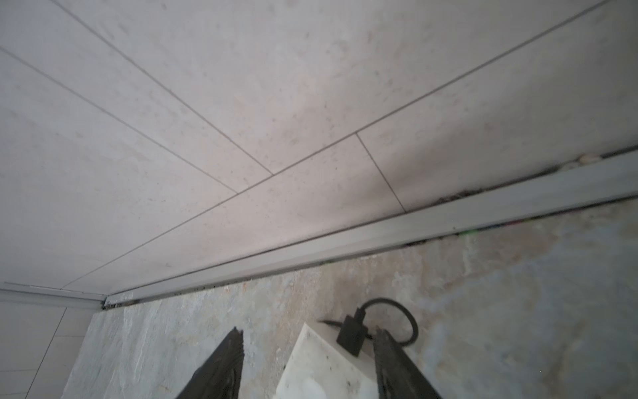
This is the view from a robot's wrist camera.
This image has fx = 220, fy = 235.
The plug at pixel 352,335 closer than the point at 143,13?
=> No
